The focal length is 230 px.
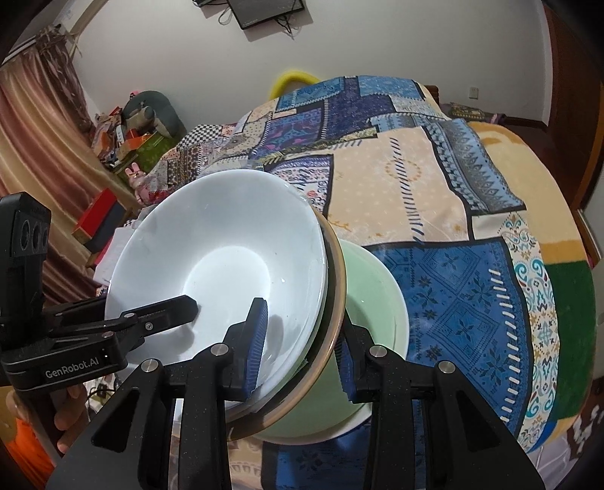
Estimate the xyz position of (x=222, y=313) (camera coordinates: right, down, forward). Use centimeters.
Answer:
(-4.7, 4.0, 14.2)

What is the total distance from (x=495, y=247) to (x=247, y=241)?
24.2cm

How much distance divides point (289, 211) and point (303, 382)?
84mm

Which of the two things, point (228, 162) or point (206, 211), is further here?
point (228, 162)

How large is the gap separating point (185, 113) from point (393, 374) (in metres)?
1.95

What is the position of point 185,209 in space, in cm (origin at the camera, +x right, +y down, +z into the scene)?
(-7.8, -3.0, 15.1)

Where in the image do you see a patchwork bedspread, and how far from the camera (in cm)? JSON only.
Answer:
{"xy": [434, 211], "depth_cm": 22.8}

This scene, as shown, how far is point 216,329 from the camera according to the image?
0.14 metres

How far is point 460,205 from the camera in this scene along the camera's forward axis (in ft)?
0.70

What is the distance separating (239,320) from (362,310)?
0.10m

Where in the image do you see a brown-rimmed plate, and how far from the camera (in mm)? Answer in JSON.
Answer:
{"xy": [336, 301], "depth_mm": 93}

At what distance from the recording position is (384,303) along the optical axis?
0.560ft

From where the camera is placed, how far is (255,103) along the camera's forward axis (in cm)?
137.3

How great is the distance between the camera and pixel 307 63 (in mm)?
1106

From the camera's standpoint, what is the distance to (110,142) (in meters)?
1.22

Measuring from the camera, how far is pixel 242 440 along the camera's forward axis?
15.2 cm

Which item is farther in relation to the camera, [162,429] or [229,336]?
[229,336]

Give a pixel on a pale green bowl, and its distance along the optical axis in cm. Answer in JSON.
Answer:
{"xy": [378, 298], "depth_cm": 17.6}

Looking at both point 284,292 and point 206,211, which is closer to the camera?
point 284,292

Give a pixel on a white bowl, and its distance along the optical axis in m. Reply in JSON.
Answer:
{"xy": [227, 256], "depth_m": 0.160}

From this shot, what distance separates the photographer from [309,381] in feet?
0.26
